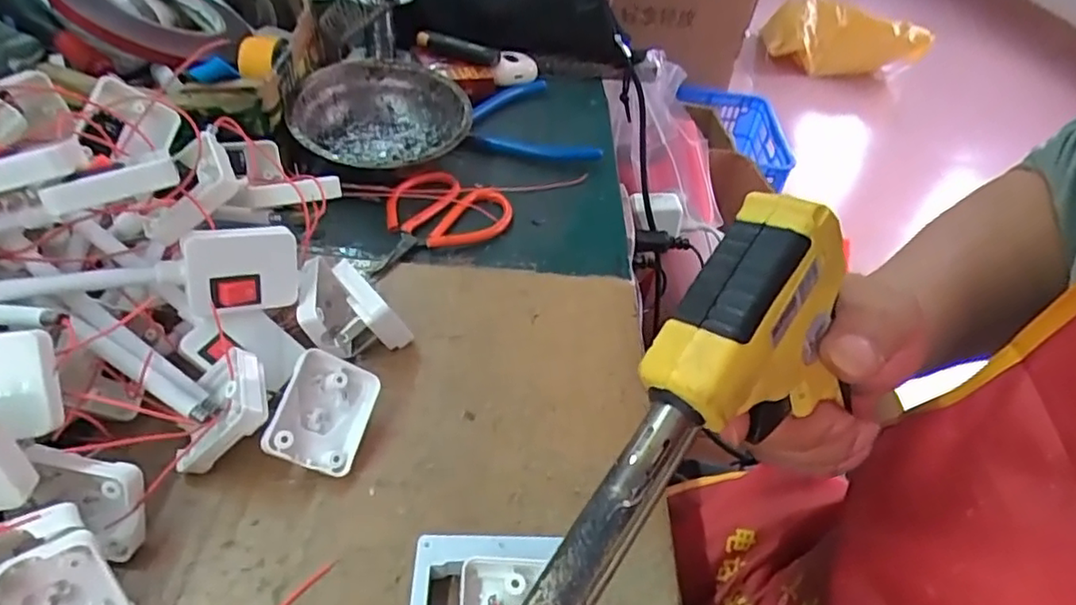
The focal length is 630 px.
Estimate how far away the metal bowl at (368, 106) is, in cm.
46.9
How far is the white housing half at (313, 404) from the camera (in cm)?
28.2
